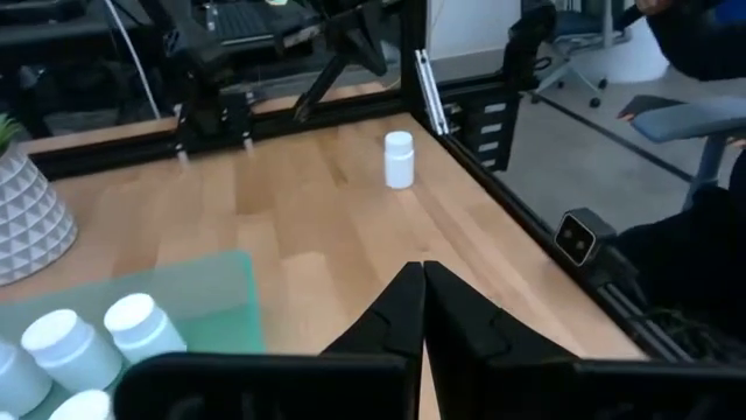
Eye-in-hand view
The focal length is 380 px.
How broad is the single bottle? I need it in centimeters. No need to be exact.
My estimate is 4 cm.
What would the single bottle measure tip to tip? I need it in centimeters. No need to be exact.
close to 8 cm
What's the distance to the single bottle from the camera position? I need it in centimeters. No need to be exact.
It's about 50 cm away.
